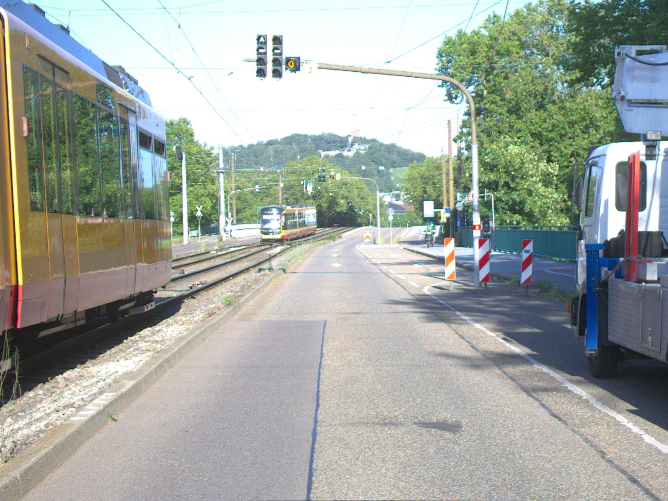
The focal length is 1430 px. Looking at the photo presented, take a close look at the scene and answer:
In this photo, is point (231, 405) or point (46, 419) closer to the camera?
point (46, 419)

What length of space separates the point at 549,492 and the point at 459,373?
6548mm

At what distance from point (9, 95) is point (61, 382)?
10.4ft

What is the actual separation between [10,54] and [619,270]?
240 inches

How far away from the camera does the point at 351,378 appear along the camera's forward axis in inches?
566

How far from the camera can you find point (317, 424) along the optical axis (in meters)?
11.1

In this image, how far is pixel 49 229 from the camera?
44.2 feet

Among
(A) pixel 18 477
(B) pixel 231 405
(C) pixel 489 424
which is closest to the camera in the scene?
(A) pixel 18 477

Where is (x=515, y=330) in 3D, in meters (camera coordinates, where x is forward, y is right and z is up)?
(20.91, 2.66, -1.16)

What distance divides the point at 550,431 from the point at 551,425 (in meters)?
0.37

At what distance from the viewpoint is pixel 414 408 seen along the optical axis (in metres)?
12.1

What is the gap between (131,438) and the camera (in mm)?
10264

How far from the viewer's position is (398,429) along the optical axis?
1088cm

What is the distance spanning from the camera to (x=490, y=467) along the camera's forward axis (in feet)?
30.2

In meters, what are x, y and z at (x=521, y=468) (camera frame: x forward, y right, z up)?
(9.05, 1.19, -1.37)

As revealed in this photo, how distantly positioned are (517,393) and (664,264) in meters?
1.79

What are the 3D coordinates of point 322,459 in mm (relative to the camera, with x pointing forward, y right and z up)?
(9323, -75, -1350)

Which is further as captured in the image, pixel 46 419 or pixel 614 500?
pixel 46 419

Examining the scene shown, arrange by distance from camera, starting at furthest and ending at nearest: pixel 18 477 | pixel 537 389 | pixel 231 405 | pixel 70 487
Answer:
pixel 537 389, pixel 231 405, pixel 70 487, pixel 18 477

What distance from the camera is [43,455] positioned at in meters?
8.75

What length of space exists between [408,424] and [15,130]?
431 cm

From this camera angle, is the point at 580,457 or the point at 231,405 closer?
the point at 580,457

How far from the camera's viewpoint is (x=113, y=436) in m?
10.4
